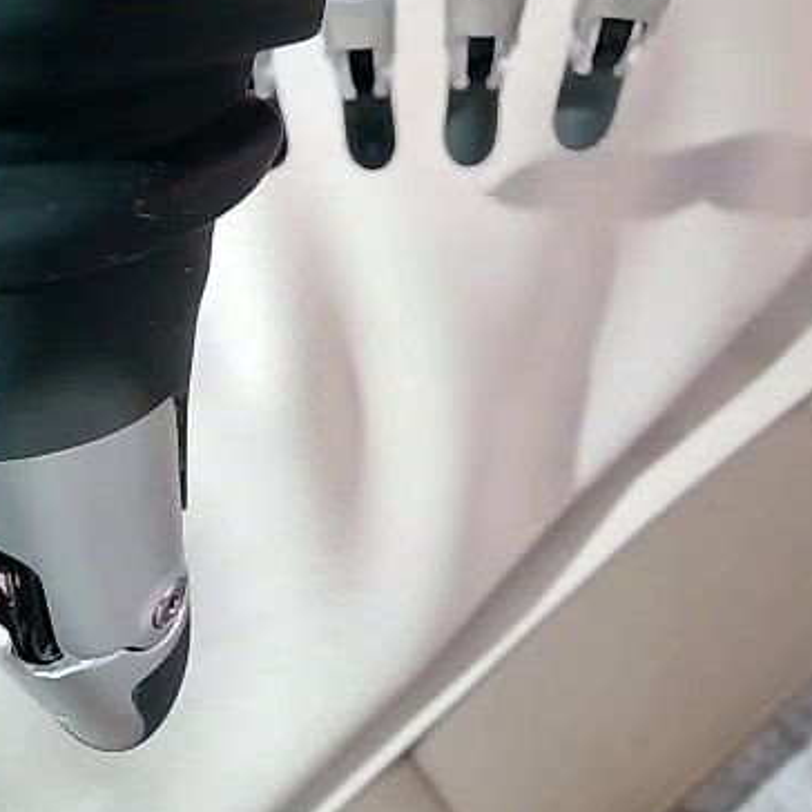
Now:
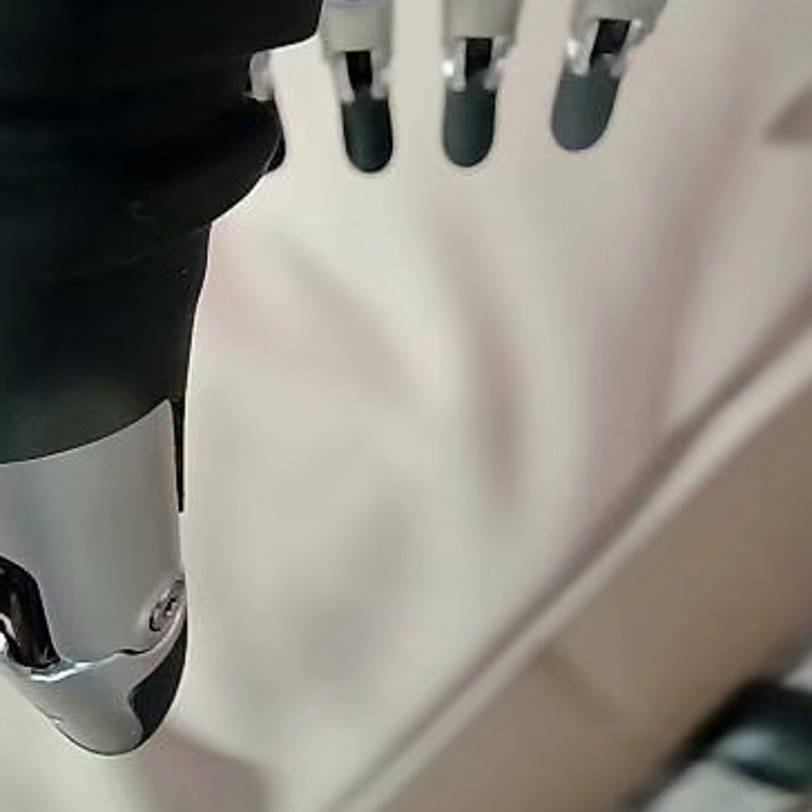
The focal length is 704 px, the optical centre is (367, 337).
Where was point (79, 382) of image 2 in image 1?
on the gripper
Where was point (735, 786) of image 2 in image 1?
out of view
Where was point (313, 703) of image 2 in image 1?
[60, 806]
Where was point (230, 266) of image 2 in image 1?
hidden
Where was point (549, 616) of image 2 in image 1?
[404, 717]
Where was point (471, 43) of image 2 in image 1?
on the gripper
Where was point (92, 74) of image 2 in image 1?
on the gripper
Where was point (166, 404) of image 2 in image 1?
on the gripper
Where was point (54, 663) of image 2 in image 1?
on the gripper
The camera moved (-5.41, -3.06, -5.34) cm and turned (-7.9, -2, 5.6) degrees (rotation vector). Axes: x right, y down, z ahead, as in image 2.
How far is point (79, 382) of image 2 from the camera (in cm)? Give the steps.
Match in image 1: it moves with the camera, so can't triangulate
Estimated depth ~ 5.4 cm
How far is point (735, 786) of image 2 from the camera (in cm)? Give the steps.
Match in image 1: out of view, so can't triangulate
Estimated depth ~ 50.6 cm
